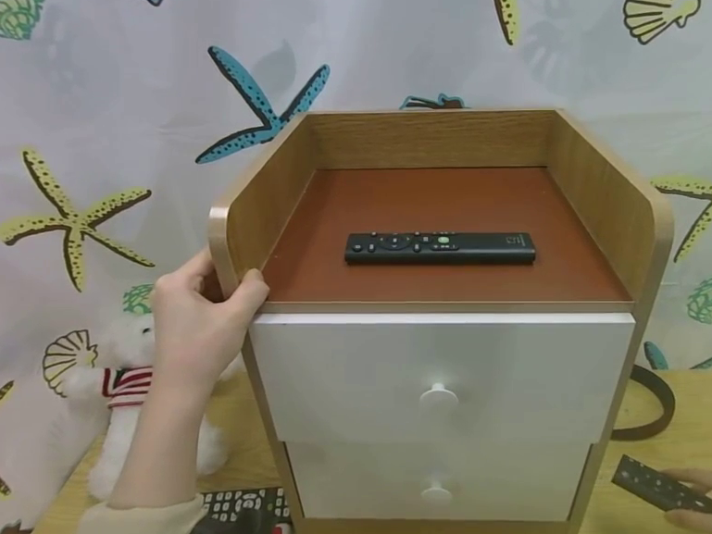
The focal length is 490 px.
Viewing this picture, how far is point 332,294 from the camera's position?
0.368m

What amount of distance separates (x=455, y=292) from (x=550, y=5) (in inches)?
14.46

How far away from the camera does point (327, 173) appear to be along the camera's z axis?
0.594 m

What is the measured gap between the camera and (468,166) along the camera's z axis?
1.889 feet

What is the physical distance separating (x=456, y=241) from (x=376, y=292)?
0.083 m

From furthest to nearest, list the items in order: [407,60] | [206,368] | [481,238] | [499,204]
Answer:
1. [407,60]
2. [499,204]
3. [481,238]
4. [206,368]

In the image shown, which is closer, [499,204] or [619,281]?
[619,281]

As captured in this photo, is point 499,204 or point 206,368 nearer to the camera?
point 206,368

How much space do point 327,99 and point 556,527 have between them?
577mm

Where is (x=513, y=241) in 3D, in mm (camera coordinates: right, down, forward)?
(128, -23, 387)

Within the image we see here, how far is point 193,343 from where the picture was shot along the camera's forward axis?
12.94 inches

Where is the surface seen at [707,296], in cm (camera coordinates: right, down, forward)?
(52.0, 5.0, 68.0)

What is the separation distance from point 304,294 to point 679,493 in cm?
44.4

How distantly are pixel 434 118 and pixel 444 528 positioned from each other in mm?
489

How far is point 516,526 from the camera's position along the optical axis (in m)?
0.507

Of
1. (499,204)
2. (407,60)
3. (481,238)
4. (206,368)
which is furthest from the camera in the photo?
(407,60)

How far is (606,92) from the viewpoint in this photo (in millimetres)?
528

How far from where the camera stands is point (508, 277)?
364mm

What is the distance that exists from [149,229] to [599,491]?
71.3cm

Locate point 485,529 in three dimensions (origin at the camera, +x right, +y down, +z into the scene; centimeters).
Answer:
(13.6, 30.5, 51.5)

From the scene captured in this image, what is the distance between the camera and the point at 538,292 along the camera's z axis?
1.146 feet

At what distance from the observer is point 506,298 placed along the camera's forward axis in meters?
0.348
